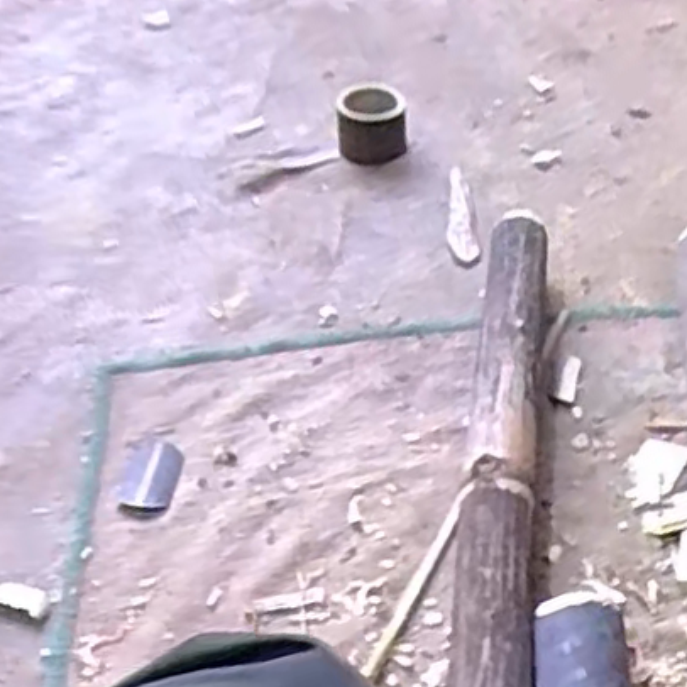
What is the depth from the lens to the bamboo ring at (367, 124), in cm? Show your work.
Opposite edges: (370, 82), (370, 167)
True size across the line of sight ~ 9.3 cm
Apparent size = 167 - 82 = 85 px
Focal length ~ 1040 px
Depth = focal length * true size / apparent size = 1040 * 9.3 / 85 = 113.8 cm
